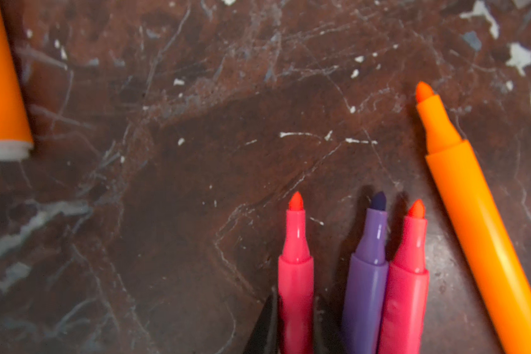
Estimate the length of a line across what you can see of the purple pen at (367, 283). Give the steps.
Actual span ≈ 1.5 cm
Edges: (347, 280), (386, 286)
Span in the image = √((386 − 347)² + (286 − 280)²) = 39 px
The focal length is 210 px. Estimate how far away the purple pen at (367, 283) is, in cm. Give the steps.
Distance = focal length × actual span ÷ span in the image = 210 × 1.5 ÷ 39 = 8.1 cm
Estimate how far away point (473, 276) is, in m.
0.09
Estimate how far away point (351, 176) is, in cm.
9.4
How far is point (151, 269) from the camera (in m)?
0.10
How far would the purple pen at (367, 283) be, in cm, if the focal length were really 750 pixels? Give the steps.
Distance = focal length × actual span ÷ span in the image = 750 × 1.5 ÷ 39 = 28.8 cm
